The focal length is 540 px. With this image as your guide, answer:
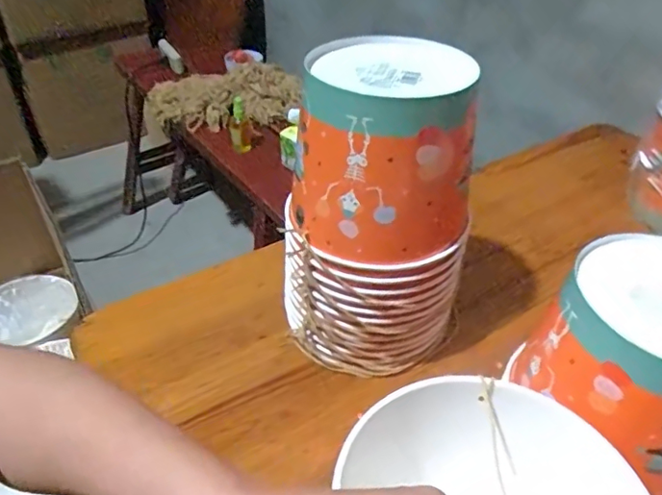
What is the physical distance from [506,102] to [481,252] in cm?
50.3

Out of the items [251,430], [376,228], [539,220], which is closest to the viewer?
[376,228]

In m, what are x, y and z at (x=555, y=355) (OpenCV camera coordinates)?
(0.161, 0.077, 0.391)

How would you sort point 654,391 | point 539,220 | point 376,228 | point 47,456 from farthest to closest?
point 539,220, point 376,228, point 654,391, point 47,456

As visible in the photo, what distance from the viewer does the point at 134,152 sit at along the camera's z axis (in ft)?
6.105

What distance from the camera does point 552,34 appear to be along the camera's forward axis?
0.944 metres

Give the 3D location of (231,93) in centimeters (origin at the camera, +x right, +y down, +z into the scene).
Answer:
(-24.7, -38.2, 131.8)

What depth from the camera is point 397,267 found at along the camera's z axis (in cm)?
42.7

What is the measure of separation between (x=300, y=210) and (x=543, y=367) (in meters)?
0.222

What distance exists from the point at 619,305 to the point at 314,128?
9.58 inches

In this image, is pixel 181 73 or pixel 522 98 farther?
pixel 181 73

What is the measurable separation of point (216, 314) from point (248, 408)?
0.109 metres

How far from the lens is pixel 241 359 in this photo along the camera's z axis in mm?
511

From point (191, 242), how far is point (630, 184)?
131.2cm

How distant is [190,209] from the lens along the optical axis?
178.0cm

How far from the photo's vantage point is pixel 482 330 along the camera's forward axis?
21.79 inches

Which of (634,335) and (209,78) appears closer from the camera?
(634,335)

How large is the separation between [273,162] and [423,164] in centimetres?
93.2

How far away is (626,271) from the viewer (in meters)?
0.396

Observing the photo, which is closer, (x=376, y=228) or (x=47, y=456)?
(x=47, y=456)

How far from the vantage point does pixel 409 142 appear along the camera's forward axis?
0.375 metres

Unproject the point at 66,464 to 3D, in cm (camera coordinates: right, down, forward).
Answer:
(-13.8, 11.3, 28.0)

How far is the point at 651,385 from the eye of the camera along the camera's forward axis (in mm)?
339
